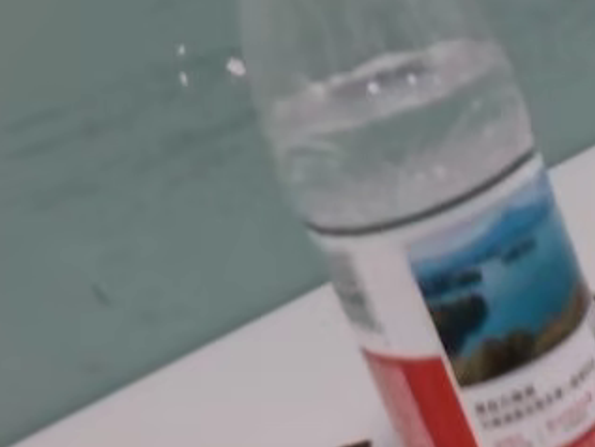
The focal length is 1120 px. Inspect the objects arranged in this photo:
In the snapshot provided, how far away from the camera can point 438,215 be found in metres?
0.255

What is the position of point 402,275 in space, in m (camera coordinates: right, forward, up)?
(0.025, 0.263, -0.012)

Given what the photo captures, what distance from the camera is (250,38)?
0.270 metres

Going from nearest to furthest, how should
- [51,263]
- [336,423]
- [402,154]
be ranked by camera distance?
[402,154]
[336,423]
[51,263]

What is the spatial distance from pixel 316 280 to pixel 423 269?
0.326 metres

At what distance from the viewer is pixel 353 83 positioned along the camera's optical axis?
255mm

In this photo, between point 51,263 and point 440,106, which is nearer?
point 440,106

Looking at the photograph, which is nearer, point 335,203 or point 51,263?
point 335,203

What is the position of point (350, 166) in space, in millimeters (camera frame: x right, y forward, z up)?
(12, 258, 13)

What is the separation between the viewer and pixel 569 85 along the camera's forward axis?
24.18 inches

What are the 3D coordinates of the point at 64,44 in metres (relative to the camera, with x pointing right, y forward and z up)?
(-0.107, 0.522, 0.082)

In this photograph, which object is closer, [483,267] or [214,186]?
[483,267]

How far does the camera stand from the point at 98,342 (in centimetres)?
55.5

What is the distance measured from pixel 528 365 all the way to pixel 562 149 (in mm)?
371

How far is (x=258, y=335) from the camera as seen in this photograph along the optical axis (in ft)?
1.832

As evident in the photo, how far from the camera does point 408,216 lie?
0.841 feet

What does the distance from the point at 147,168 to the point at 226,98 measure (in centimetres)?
5.1

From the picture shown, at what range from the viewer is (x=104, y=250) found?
0.547 metres

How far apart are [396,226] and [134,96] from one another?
11.93 inches

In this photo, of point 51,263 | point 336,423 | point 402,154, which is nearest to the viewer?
point 402,154

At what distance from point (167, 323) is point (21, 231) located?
0.280ft

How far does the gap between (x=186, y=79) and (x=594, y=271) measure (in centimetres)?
21.1

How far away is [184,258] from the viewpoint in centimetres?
56.1
